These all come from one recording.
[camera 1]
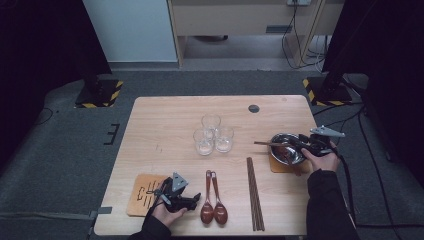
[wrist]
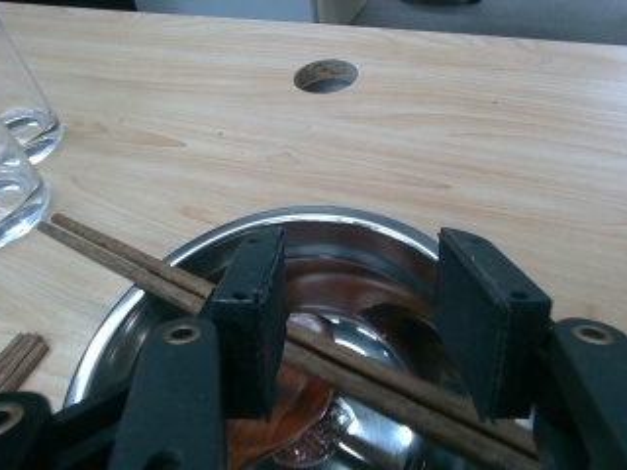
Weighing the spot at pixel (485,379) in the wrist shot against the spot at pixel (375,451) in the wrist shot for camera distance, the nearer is the spot at pixel (485,379) in the wrist shot.
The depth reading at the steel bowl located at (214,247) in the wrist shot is 16.5 cm.
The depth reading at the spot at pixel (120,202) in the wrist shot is 26.2 cm.
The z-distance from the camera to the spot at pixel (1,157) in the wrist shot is 23.4 cm.
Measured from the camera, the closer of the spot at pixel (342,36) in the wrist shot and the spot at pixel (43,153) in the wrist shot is the spot at pixel (43,153) in the wrist shot.
